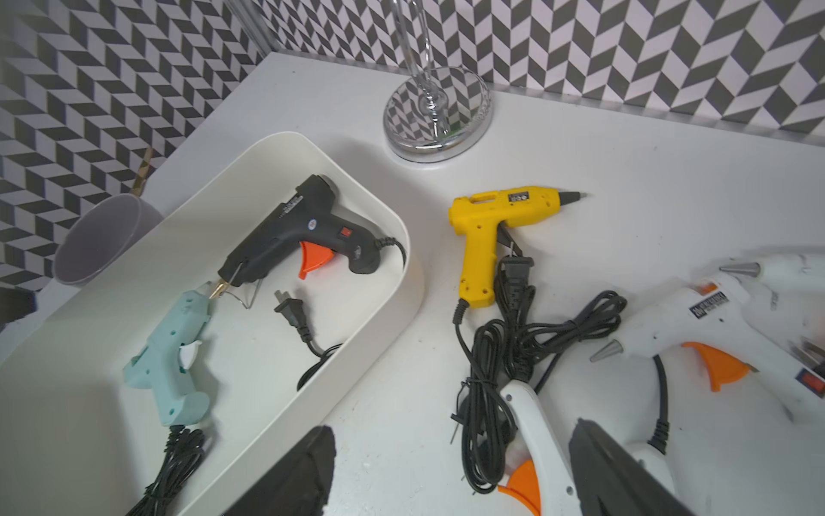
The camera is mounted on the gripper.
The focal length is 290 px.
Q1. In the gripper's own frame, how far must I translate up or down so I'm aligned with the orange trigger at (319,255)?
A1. Down 40 mm

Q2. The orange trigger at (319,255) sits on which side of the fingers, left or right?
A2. Left

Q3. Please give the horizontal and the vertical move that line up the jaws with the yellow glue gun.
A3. Right 85 mm, up 10 mm

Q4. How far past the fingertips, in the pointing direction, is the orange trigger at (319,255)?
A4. 220 mm

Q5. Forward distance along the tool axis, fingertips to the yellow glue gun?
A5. 219 mm

